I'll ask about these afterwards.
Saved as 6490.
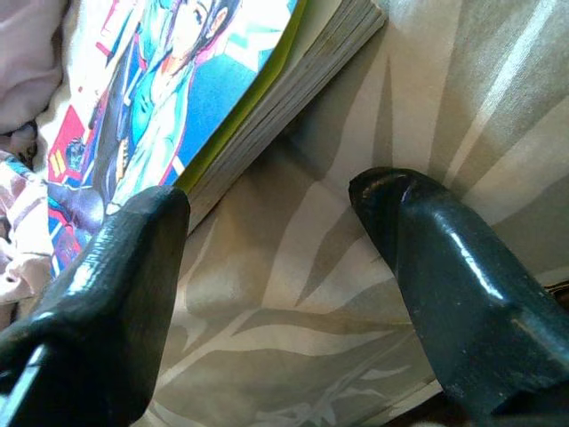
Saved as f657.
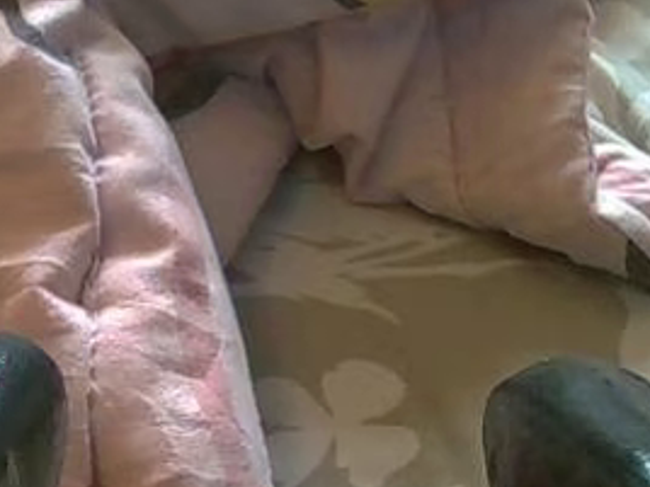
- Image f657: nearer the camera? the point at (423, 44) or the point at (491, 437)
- The point at (491, 437)
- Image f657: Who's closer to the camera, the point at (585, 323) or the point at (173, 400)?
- The point at (173, 400)
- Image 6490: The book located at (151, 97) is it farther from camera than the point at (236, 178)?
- Yes
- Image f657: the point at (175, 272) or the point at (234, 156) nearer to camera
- The point at (175, 272)
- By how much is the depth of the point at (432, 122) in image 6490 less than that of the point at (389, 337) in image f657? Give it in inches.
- 7.1 in
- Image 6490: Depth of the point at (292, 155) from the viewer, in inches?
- 4.0 in
